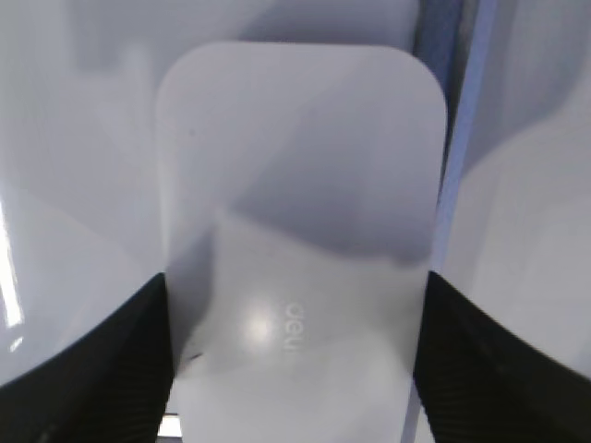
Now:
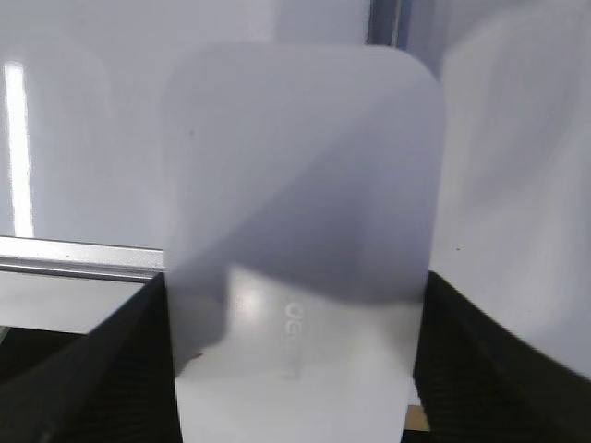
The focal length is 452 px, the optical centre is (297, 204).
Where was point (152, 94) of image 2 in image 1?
[78, 204]
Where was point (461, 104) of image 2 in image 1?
[536, 213]
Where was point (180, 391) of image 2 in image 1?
moved
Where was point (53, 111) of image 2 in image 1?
out of view
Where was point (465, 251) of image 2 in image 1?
hidden
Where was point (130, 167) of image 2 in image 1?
[55, 298]
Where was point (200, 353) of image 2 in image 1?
moved
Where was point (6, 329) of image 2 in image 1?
out of view
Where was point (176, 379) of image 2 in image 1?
moved
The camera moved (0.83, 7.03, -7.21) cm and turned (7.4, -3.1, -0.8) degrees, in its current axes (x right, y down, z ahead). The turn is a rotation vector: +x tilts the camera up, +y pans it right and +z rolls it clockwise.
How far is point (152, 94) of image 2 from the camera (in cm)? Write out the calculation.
Same point in image 1: (78, 204)
Lens distortion: small
Corrected for the turn = (78, 204) rotated by (-7.4, 3.1, 0.8) degrees = (106, 259)
Parallax in y = 259 - 94 = 165 px
Pixels from centre = 259 - 204 = 55 px
Depth = (focal length · move down - pixels from centre · move ahead) / parallax = (452 · 7.03 - 55 · (-7.21)) / 165 = (3177.56 - (-396.55)) / 165 = 3574.11 / 165 = 21.7 cm
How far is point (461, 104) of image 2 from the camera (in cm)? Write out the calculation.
Same point in image 1: (536, 213)
Lens distortion: small
Corrected for the turn = (536, 213) rotated by (-7.4, 3.1, 0.8) degrees = (571, 277)
Parallax in y = 277 - 104 = 173 px
Pixels from centre = 277 - 204 = 73 px
Depth = (focal length · move down - pixels from centre · move ahead) / parallax = (452 · 7.03 - 73 · (-7.21)) / 173 = (3177.56 - (-526.33)) / 173 = 3703.89 / 173 = 21.4 cm
